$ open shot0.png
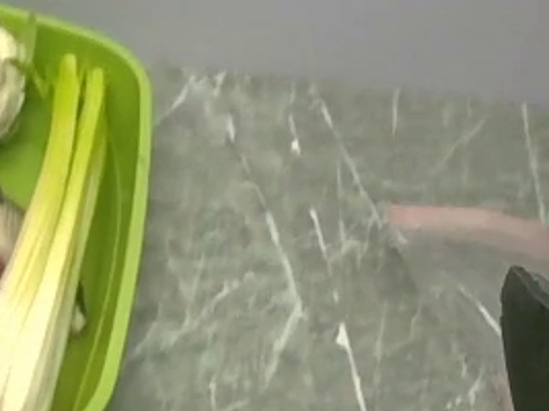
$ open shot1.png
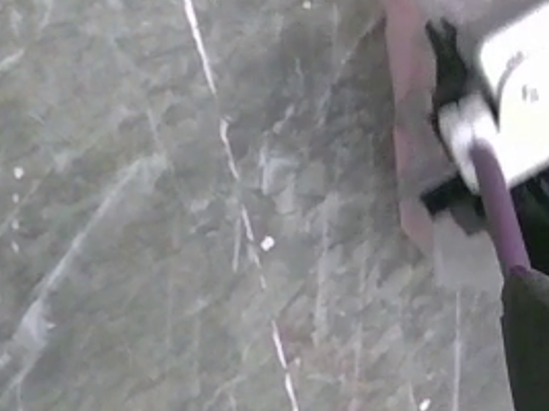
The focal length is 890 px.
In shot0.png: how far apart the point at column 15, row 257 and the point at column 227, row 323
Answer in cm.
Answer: 17.2cm.
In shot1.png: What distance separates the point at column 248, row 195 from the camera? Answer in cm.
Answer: 42.2cm.
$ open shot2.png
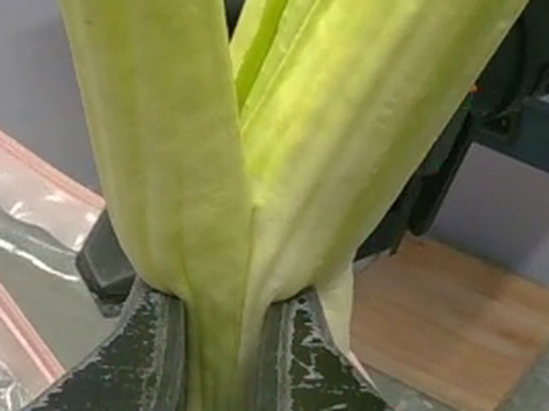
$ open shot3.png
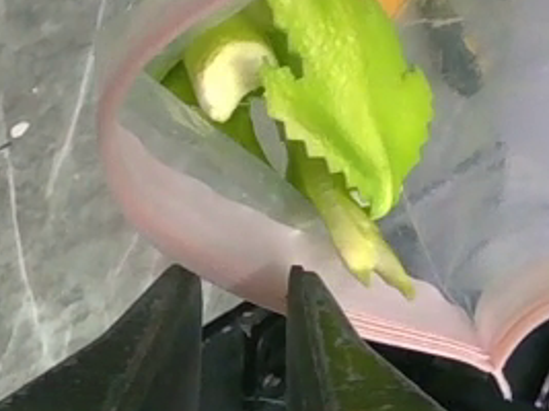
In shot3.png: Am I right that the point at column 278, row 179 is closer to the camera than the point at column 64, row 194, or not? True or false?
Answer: True.
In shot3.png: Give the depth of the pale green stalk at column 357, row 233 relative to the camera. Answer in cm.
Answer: 16.0cm.
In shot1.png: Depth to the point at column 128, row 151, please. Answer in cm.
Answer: 38.3cm.
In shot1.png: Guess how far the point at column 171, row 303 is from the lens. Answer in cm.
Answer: 39.6cm.
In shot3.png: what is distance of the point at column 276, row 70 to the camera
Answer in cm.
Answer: 14.4cm.
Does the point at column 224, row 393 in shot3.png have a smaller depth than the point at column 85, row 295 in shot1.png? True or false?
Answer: False.
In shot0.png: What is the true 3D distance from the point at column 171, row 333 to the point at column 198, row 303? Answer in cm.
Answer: 3.4cm.
